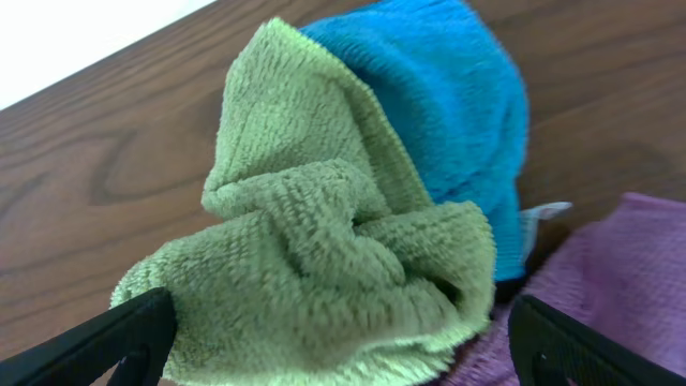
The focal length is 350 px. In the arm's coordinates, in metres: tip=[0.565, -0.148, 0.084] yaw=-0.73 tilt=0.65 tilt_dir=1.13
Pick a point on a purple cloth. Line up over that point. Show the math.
Purple cloth: at (611, 279)
Spot straight below the gripper: (339, 319)
Offset right in the image ≈ 0.088 m
Offset up in the image ≈ 0.010 m
Image right, in the arm's axes = (cos(yaw), sin(yaw)) = (cos(-0.73), sin(-0.73)) = (0.745, -0.667)
Image up, in the arm's axes = (-sin(yaw), cos(yaw)) = (0.667, 0.745)
Move = offset right × image right + offset up × image up = 0.088 × (0.745, -0.667) + 0.010 × (0.667, 0.745) = (0.072, -0.051) m
Goal = tip + move = (0.565, -0.148) + (0.072, -0.051) = (0.637, -0.199) m
Distance to move = √(0.072² + (-0.051)²) = 0.088 m
Already lined up (within 0.02 m)? 0.088 ≥ 0.02, so no
